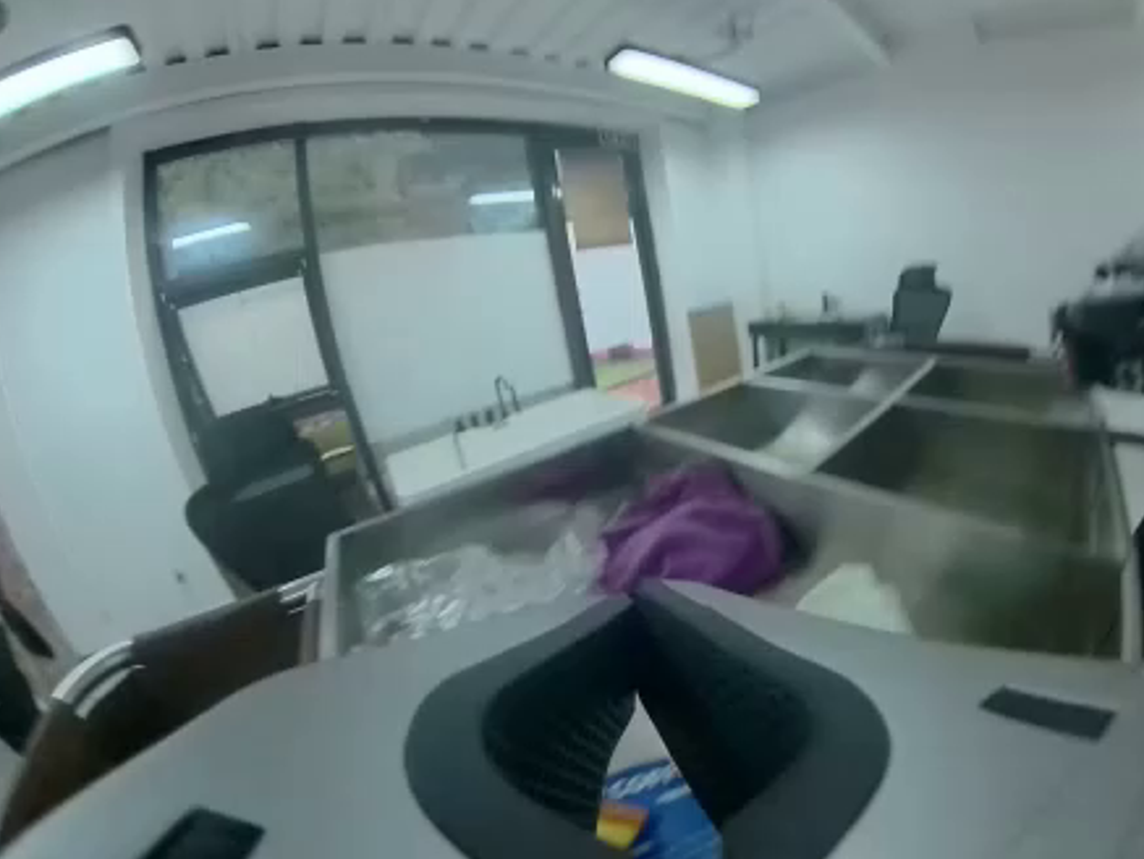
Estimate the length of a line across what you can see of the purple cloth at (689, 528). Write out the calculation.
Physical span: about 14.1 cm
Edges: (609, 527), (779, 531)
Apparent span = sqrt((779 - 609)^2 + (531 - 527)^2) = 170 px
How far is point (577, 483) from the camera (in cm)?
42.6
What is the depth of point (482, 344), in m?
2.319
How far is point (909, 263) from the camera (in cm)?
237.3
